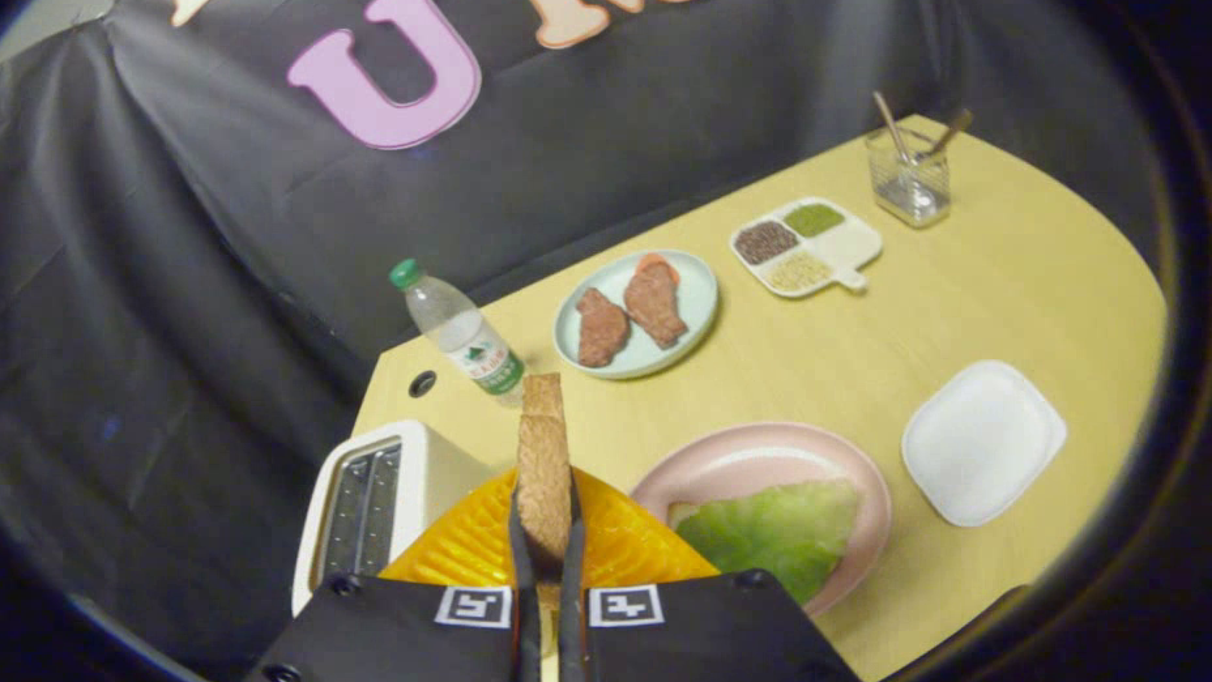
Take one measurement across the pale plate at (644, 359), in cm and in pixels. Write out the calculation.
Actual size ≈ 21.1 cm
Edges: (560, 354), (715, 277)
Apparent size = sqrt((715 - 560)^2 + (354 - 277)^2) = 173 px
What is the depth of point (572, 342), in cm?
52.1
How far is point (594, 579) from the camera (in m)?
0.08
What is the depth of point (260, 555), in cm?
50.8
